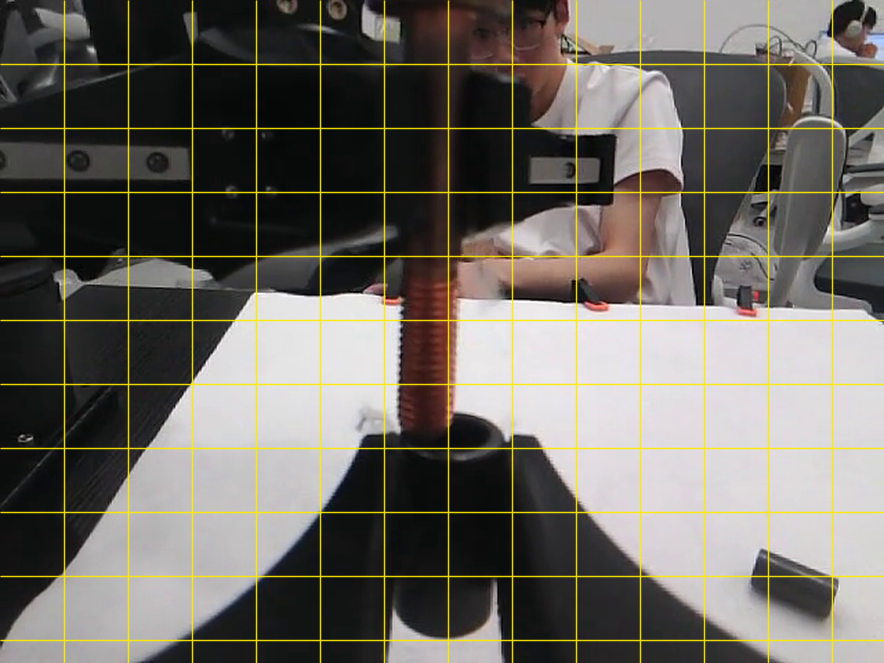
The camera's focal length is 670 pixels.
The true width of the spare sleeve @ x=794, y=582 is 19 millimetres.
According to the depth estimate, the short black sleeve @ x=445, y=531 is 99 millimetres from the camera.
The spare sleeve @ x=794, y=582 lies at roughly 298 millimetres from the camera.
